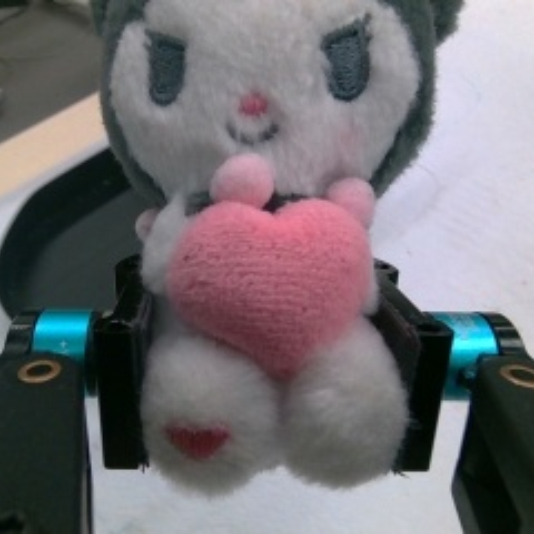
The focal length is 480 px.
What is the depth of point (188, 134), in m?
0.063
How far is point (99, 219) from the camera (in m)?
0.360
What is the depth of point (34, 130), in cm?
45.6
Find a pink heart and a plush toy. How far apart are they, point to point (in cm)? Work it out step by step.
Pink heart: at (268, 277), depth ≈ 5.2 cm
Plush toy: at (268, 94), depth ≈ 6.1 cm
Offset in the image plane ≈ 2.3 cm
Depth offset = 6.1 − 5.2 = 0.9 cm
Straight-line distance = √(offset in the image plane² + depth offset²) = √(2.3² + 0.9²) = 2.5 cm
